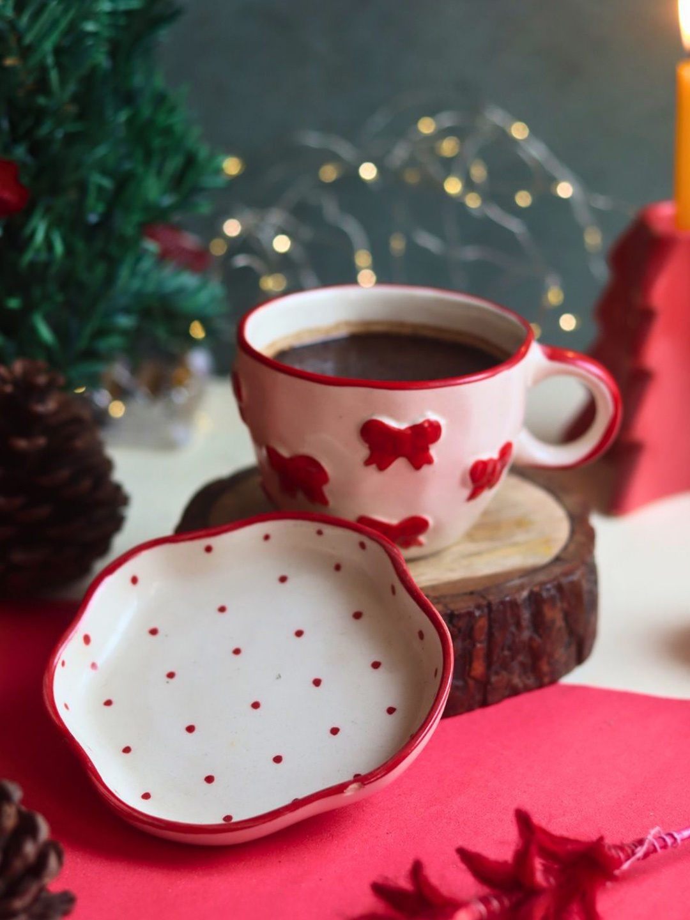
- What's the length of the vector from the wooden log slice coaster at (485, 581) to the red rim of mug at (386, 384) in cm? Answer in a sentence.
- Between the wooden log slice coaster at (485, 581) and the red rim of mug at (386, 384), the distance is 7.8 centimetres.
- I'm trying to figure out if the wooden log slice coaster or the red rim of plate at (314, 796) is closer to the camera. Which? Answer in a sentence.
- Of the red rim of plate at (314, 796) and the wooden log slice coaster, the one nearer the lens is the red rim of plate.
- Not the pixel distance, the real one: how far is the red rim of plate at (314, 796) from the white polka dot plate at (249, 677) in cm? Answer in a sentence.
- A straight line from the red rim of plate at (314, 796) to the white polka dot plate at (249, 677) would be 5.4 centimetres long.
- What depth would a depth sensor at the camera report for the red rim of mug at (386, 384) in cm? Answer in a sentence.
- From the viewpoint of this photo, the red rim of mug at (386, 384) is 48.3 centimetres away.
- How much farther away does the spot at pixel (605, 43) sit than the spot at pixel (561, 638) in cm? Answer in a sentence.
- Seen from the camera, the spot at pixel (605, 43) lies further off than the spot at pixel (561, 638) by about 18.5 centimetres.
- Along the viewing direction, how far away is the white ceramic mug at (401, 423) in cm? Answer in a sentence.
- Looking through the camera, the white ceramic mug at (401, 423) is about 48.7 centimetres away.
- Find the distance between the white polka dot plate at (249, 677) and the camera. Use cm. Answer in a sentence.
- The white polka dot plate at (249, 677) sits 47.8 centimetres from the camera.
